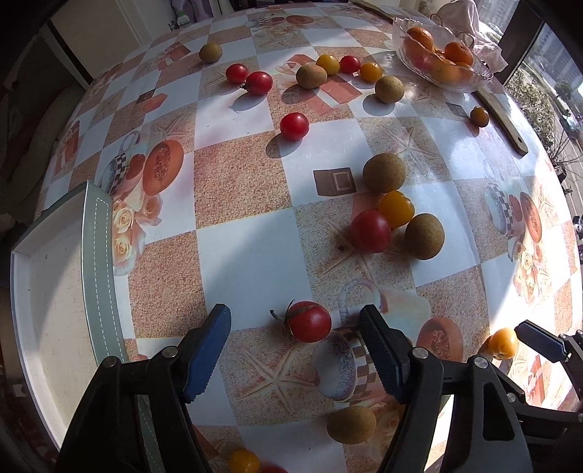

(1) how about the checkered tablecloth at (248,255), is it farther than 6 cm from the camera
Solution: yes
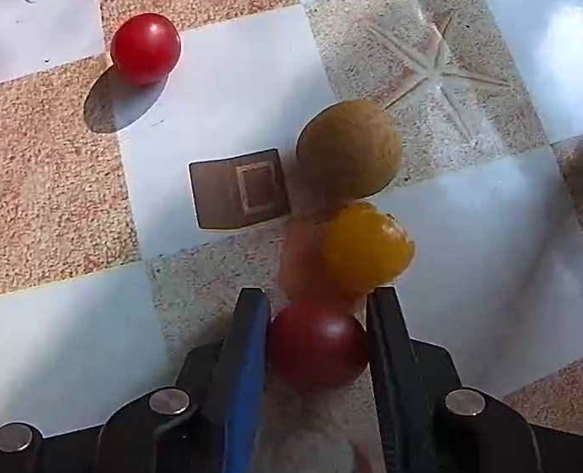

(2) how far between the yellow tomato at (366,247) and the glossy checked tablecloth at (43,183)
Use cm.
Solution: Roughly 9.1 cm in a straight line.
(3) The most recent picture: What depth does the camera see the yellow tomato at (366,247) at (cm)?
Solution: Somewhere near 12.1 cm.
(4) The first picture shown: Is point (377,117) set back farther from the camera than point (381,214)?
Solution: yes
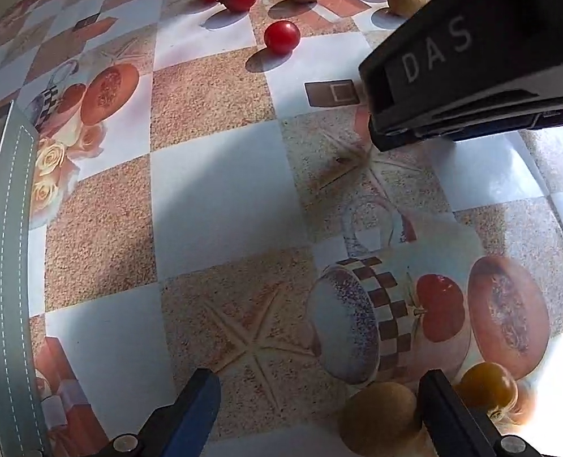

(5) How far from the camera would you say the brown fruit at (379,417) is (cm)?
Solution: It's about 8.9 cm away.
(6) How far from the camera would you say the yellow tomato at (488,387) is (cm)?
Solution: Its depth is about 9.2 cm.
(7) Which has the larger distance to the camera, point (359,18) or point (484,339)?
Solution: Point (359,18) sits farther back.
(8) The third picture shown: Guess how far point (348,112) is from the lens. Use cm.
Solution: Maybe 16.1 cm.
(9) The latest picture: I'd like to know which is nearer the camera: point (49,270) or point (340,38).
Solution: Point (49,270) is nearer.
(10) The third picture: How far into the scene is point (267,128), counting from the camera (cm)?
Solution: It's about 15.9 cm away.
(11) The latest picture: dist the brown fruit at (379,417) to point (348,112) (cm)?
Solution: ~13.3 cm
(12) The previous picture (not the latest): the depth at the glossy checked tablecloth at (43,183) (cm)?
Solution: 13.6 cm.
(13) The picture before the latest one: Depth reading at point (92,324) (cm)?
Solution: It's roughly 13.0 cm from the lens.
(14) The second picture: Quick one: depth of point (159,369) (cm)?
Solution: 12.9 cm or so.
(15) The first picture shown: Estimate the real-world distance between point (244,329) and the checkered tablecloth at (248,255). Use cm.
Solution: About 4.3 cm, straight-line.
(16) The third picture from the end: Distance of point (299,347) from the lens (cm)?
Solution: I'd estimate 11.7 cm.
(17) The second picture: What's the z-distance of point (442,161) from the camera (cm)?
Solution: Close to 14.3 cm.
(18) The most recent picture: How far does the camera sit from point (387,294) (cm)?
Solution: 12.4 cm from the camera.
